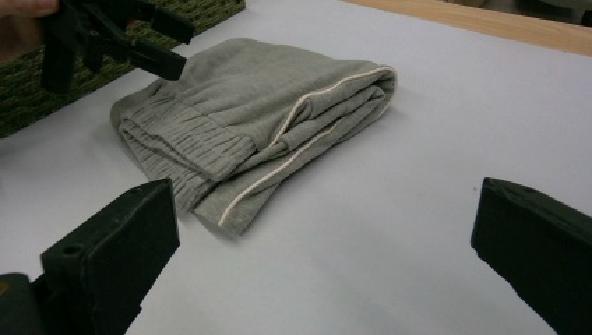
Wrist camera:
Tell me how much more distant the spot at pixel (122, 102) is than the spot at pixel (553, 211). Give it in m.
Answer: It's 0.244 meters deeper.
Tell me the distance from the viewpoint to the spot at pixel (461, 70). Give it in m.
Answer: Its depth is about 0.296 meters.
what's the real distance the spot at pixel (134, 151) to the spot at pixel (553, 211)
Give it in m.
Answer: Roughly 0.286 meters.
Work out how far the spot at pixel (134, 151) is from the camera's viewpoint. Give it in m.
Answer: Depth: 0.270 meters.
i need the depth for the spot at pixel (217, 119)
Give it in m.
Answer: The depth is 0.261 meters.
